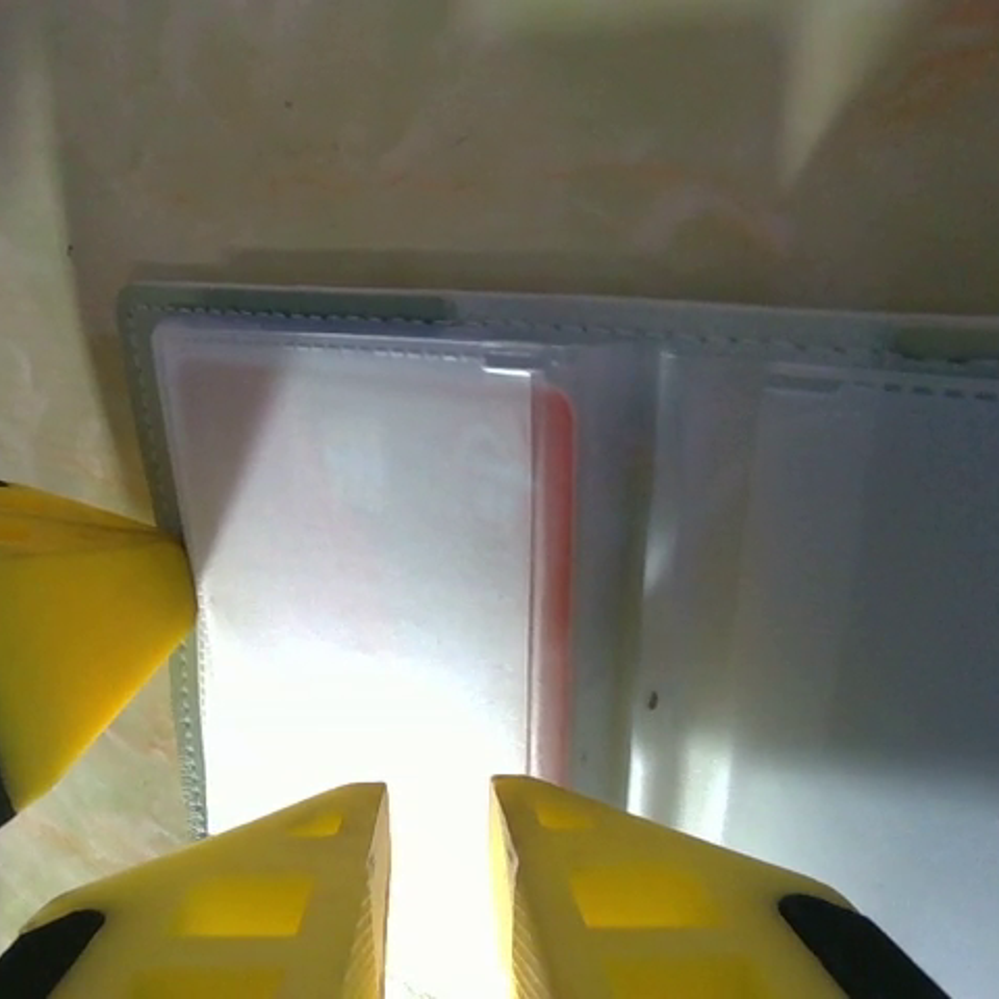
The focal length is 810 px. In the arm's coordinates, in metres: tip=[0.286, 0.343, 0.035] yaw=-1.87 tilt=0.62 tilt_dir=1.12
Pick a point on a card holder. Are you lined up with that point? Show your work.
Card holder: pixel (377, 562)
Where the gripper would land if it went straight down: (488, 767)
Gap right in the picture ≈ -0.014 m
Gap up in the picture ≈ 0.025 m
Picture right, in the arm's axes = (cos(yaw), sin(yaw)) = (cos(-1.87), sin(-1.87)) = (-0.295, -0.956)
Picture up, in the arm's axes = (-sin(yaw), cos(yaw)) = (0.956, -0.295)
Move = gap right × picture right + gap up × picture up = -0.014 × (-0.295, -0.956) + 0.025 × (0.956, -0.295) = (0.028, 0.006) m
Goal = tip + move = (0.286, 0.343) + (0.028, 0.006) = (0.314, 0.349) m
Length of the move = √(0.028² + 0.006²) = 0.029 m
Lined up (within 0.02 m)? 0.029 ≥ 0.02, so no
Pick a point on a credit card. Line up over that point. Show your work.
Credit card: pixel (554, 542)
Where the gripper would land if it went straight down: (488, 767)
Gap right in the picture ≈ 0.009 m
Gap up in the picture ≈ 0.033 m
Picture right, in the arm's axes = (cos(yaw), sin(yaw)) = (cos(-1.87), sin(-1.87)) = (-0.295, -0.956)
Picture up, in the arm's axes = (-sin(yaw), cos(yaw)) = (0.956, -0.295)
Move = gap right × picture right + gap up × picture up = 0.009 × (-0.295, -0.956) + 0.033 × (0.956, -0.295) = (0.029, -0.018) m
Goal = tip + move = (0.286, 0.343) + (0.029, -0.018) = (0.315, 0.325) m
Length of the move = √(0.029² + (-0.018)²) = 0.034 m
Lined up before moving (within 0.02 m)? 0.034 ≥ 0.02, so no
